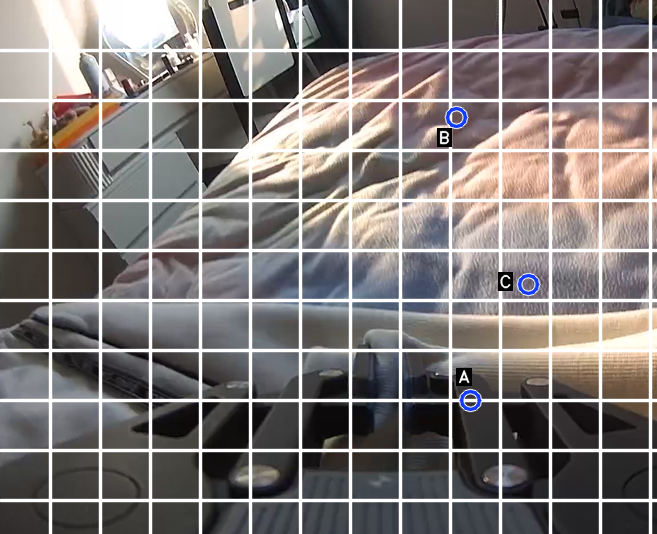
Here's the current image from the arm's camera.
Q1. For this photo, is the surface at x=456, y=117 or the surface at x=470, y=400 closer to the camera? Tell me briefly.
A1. The surface at x=470, y=400.

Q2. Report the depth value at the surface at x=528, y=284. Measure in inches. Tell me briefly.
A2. Looks like 7.6 inches.

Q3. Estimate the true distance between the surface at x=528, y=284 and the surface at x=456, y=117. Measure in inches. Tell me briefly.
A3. About 9.4 inches, straight-line.

